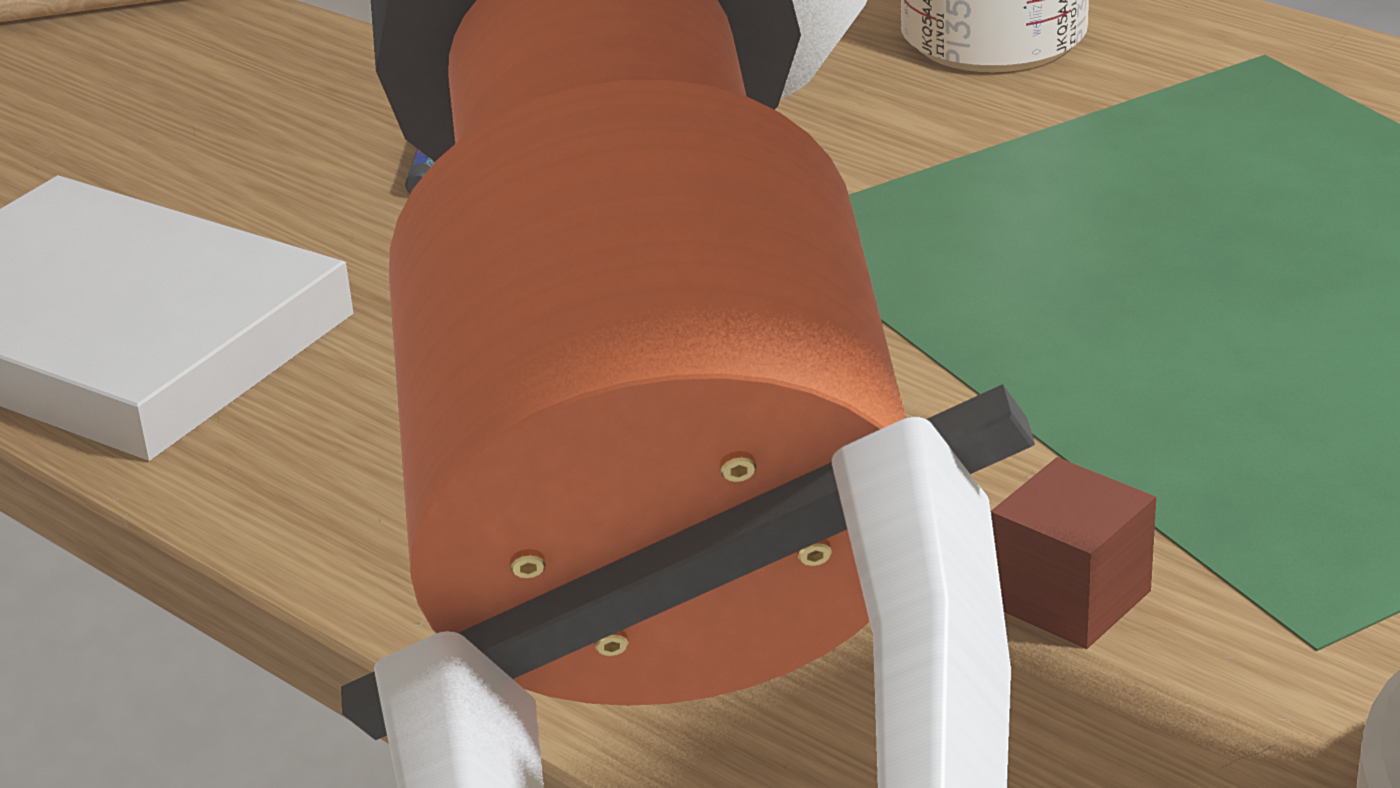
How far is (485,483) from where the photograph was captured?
339 millimetres

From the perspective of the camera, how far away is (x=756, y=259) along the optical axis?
13.69 inches

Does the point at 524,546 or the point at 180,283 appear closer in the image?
the point at 524,546

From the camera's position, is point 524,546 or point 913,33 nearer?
point 524,546

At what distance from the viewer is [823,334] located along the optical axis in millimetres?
344

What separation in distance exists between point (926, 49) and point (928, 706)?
0.716 m

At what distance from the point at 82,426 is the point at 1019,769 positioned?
1.089 ft

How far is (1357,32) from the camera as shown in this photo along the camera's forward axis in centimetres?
100.7

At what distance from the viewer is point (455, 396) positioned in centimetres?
34.3

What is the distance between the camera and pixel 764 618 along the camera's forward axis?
37.0cm

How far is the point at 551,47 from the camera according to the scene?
1.295 ft

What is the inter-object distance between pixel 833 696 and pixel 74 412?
27.7cm

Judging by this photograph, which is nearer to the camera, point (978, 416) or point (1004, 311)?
point (978, 416)

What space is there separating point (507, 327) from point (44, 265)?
552mm

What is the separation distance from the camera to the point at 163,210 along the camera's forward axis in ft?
2.906

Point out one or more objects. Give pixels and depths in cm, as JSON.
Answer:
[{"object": "box", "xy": [146, 313], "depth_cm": 82.6}]

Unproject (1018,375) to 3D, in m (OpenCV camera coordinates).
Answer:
(0.103, -0.006, 0.805)

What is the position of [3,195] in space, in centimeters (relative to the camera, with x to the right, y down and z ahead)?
(-26.5, -7.6, 94.9)
